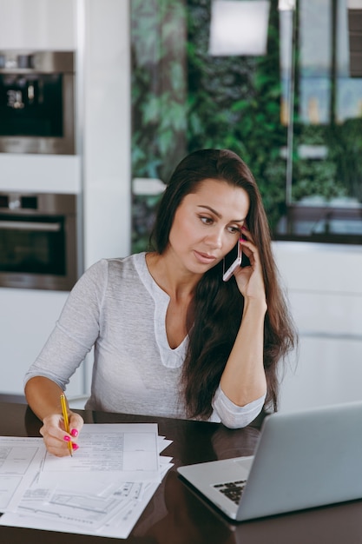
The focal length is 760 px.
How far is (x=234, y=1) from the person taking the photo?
3096 mm

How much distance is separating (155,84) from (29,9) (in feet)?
2.01

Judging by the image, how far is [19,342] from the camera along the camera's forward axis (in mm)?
3404

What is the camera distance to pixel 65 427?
147 cm

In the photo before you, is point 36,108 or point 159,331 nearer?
point 159,331

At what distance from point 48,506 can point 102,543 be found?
15 centimetres

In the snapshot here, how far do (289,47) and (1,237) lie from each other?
1.51 m

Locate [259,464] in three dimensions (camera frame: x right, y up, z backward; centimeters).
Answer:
(12, -29, -115)

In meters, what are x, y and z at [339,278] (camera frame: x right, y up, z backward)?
(0.65, -0.03, -3.09)

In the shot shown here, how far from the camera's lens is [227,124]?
320 cm

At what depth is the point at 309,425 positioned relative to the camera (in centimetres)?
115

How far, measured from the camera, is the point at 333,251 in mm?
3107

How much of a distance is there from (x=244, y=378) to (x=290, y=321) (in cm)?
29

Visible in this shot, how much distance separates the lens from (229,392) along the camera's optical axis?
1.71m

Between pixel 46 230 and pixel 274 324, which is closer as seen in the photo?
pixel 274 324

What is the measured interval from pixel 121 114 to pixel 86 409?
5.86ft

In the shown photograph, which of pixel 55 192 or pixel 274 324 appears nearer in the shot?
pixel 274 324

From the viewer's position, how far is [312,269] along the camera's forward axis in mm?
3117

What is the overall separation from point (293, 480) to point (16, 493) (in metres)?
0.46

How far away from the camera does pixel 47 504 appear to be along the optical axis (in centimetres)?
123

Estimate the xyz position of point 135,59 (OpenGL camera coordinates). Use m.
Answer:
(-0.19, 0.91, -3.24)
